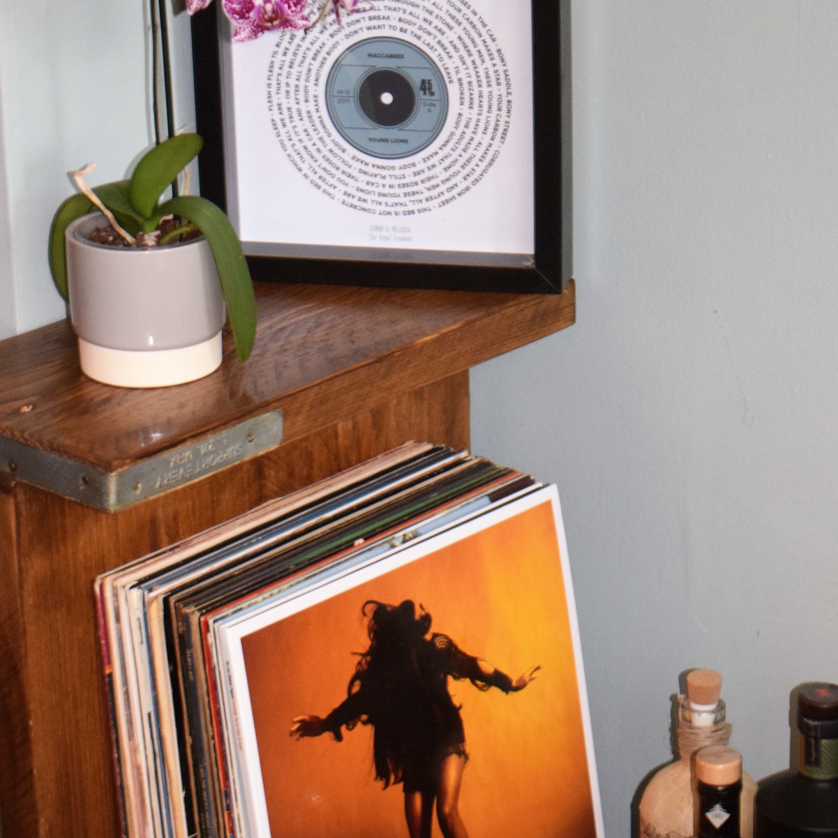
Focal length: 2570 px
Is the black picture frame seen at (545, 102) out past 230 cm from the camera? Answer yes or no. no
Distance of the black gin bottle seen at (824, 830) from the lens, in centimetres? About 180.6 cm.
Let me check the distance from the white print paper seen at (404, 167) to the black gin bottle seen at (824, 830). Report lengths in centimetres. About 56.7 cm apart.
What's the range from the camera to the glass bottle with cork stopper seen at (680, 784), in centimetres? The depth is 188.8 cm.
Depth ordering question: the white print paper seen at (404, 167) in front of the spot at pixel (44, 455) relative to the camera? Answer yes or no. no
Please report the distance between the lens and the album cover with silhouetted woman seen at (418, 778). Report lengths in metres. Estimated at 1.814 m.
